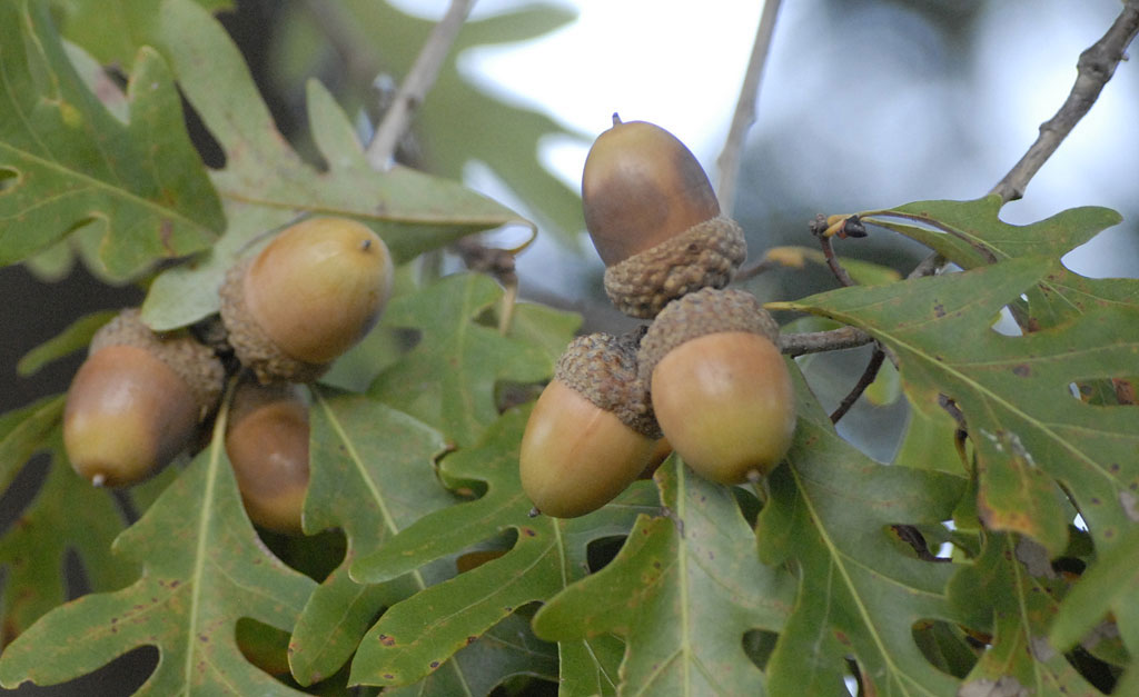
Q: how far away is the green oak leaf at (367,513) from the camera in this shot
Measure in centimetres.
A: Around 20.0 cm
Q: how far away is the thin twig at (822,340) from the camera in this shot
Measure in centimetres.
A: Around 18.0 cm
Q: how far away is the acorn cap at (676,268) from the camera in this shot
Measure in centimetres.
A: Around 17.9 cm
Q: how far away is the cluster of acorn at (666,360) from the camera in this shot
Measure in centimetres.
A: Around 16.7 cm
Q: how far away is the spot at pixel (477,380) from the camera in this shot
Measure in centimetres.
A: Around 22.3 cm
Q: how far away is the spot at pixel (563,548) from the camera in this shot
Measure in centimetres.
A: Around 18.2 cm
